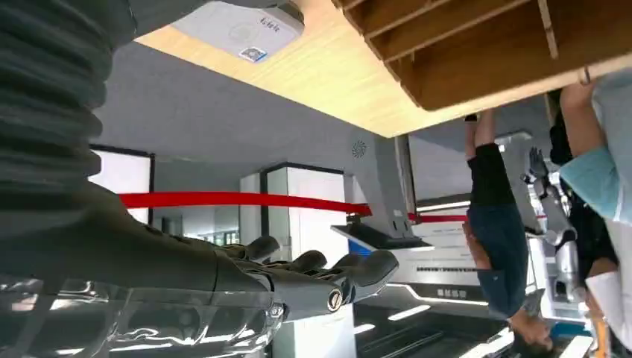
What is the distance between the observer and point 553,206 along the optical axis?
1541 millimetres

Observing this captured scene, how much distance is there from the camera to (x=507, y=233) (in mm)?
1674

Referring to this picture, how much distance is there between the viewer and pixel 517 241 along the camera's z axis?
65.51 inches

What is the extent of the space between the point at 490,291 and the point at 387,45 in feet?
5.910

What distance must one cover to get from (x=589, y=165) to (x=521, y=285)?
1.134 m

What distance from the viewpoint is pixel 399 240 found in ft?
4.547

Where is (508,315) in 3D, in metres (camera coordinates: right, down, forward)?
(0.961, 0.674, 1.599)

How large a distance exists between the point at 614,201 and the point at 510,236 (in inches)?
41.51

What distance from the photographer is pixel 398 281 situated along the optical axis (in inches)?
214.44

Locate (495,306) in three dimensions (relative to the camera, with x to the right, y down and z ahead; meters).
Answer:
(0.918, 0.643, 1.644)

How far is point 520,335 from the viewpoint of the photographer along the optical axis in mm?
1584

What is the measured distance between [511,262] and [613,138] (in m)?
1.126

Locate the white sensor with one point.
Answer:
(241, 28)

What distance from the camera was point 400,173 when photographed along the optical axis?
154.4 cm

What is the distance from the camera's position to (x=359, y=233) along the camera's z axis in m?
1.420
